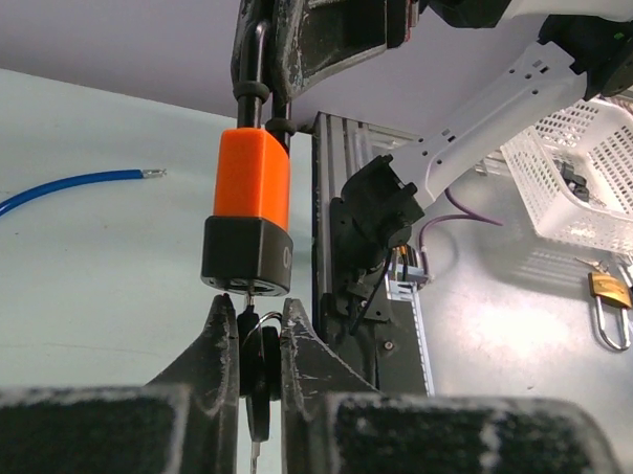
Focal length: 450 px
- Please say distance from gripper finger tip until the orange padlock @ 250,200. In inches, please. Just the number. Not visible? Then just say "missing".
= 1.8
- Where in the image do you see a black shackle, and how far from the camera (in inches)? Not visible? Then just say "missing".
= 247,94, 5.3in
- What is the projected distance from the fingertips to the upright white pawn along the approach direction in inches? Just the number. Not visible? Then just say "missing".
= missing
